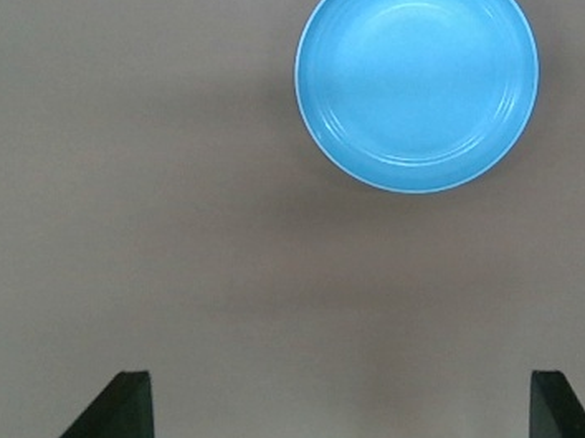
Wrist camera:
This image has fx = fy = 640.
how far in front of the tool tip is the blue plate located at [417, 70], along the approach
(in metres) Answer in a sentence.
The approach-axis offset between the TCP and the blue plate located at [417, 70] is 0.385 metres.

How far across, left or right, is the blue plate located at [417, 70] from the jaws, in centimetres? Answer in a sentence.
The lateral offset of the blue plate located at [417, 70] from the gripper fingertips is 3.8 centimetres to the right.

